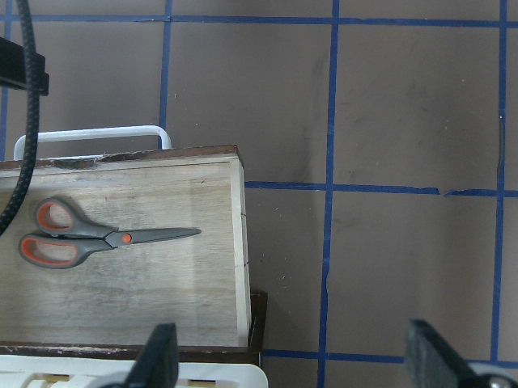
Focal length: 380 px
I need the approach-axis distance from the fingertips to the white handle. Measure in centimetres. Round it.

In the pointing direction, the distance still to close between the jaws and the white handle is 25 centimeters.

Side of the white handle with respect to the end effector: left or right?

To reach the white handle, the hand has to go left.

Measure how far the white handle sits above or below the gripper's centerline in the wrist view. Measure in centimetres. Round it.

In the gripper's frame, the white handle sits relative to its pointing line, up or down, at 10 centimeters up.

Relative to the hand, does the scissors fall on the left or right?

Aligning the TCP with the scissors requires a shift to the left.

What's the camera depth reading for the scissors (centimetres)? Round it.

The estimated depth of the scissors from the camera is 42 centimeters.

